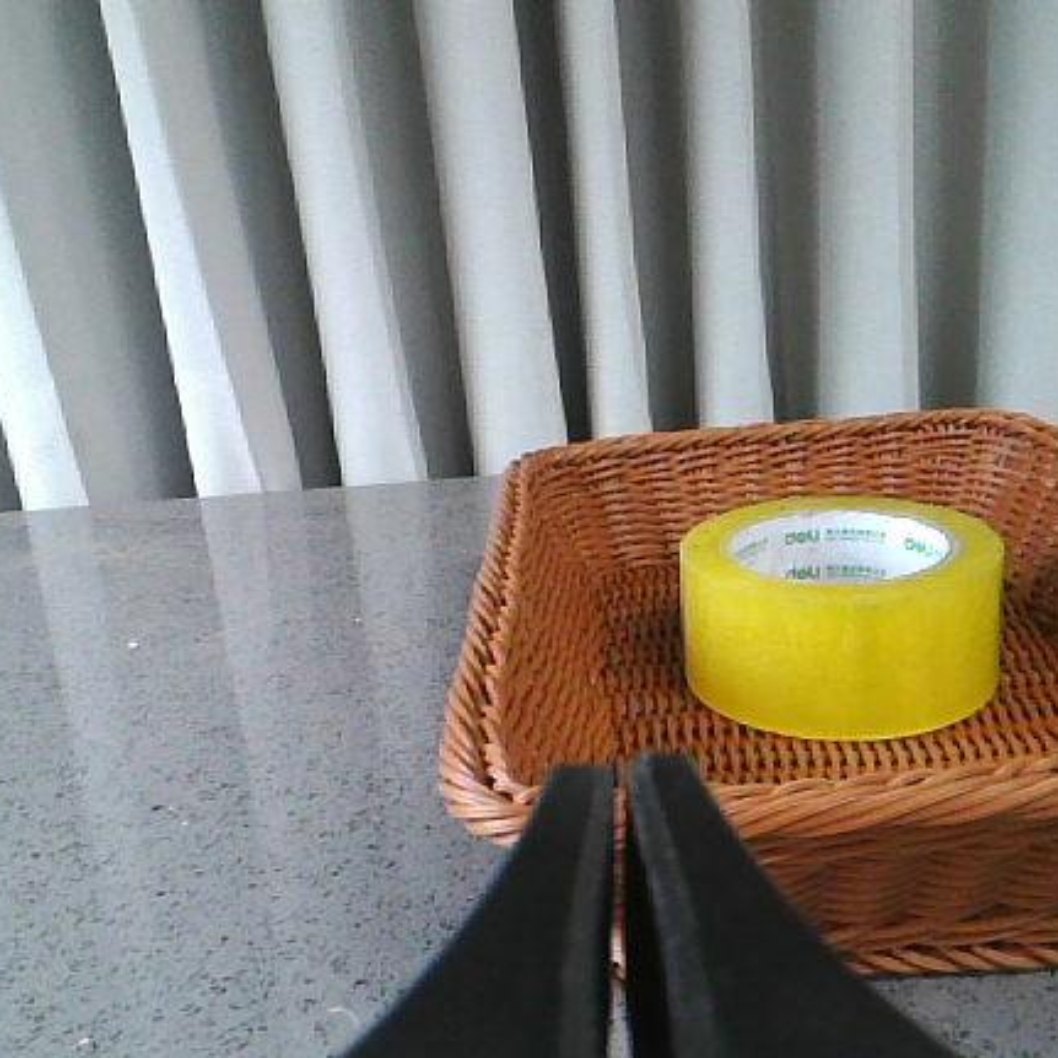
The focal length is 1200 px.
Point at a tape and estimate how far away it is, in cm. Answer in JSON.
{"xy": [840, 612], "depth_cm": 37.6}
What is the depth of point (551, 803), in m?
0.103
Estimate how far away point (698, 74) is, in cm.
71.5
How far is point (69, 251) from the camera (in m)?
0.749
